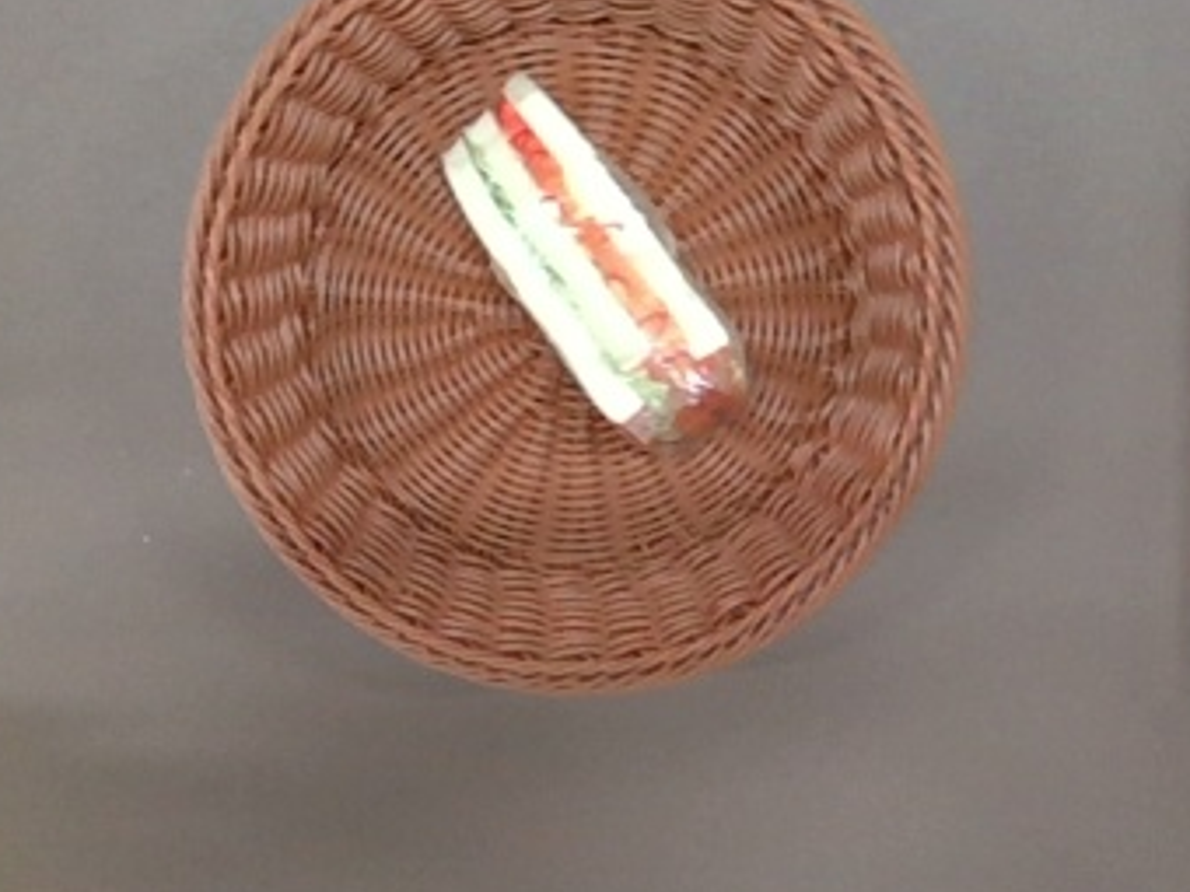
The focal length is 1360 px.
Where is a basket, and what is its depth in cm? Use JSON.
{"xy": [411, 446], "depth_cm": 56.5}
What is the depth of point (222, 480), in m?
0.583
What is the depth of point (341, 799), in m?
0.628
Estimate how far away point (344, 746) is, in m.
0.620
